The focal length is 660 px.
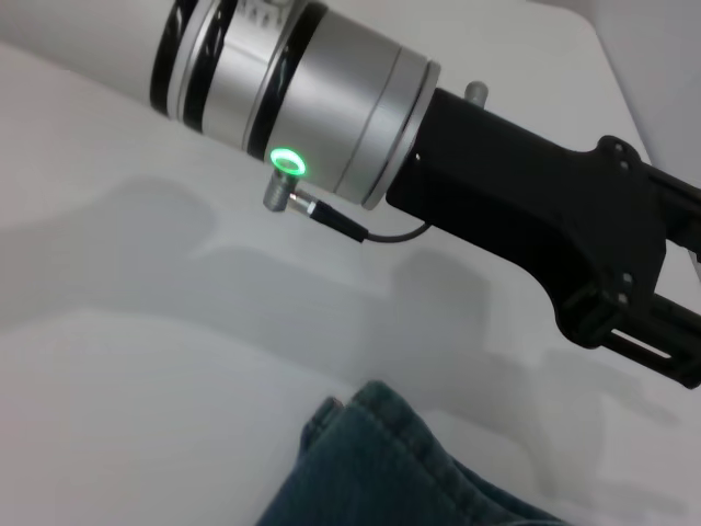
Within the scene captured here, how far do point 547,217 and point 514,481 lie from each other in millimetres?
192

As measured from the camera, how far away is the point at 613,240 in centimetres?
21.3

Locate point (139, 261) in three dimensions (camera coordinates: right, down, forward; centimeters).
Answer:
(-12.0, -0.2, 36.5)

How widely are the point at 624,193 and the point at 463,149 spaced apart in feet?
0.19

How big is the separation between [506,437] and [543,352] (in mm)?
65

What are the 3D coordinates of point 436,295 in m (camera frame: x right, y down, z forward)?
(0.048, 0.019, 0.406)

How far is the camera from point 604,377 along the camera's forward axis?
40.6 centimetres

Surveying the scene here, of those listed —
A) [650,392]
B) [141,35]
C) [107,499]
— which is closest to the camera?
[141,35]

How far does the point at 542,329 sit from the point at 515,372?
3.9cm

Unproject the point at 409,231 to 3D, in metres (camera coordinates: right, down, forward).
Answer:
(0.033, -0.021, 0.429)

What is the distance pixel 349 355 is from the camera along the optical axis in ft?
1.20

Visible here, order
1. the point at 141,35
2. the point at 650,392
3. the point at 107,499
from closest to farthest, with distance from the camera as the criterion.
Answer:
the point at 141,35 < the point at 107,499 < the point at 650,392

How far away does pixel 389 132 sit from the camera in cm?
20.1

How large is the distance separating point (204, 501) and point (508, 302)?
21.7 centimetres

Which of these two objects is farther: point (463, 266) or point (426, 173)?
point (463, 266)

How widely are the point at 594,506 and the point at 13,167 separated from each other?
370 mm

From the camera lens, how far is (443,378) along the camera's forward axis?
37.5 centimetres

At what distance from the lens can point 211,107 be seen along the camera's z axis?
0.662 feet

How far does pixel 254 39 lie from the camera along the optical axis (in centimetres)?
19.4

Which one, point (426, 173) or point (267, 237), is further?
point (267, 237)

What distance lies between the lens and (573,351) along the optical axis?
16.15 inches

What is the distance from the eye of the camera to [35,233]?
14.09 inches
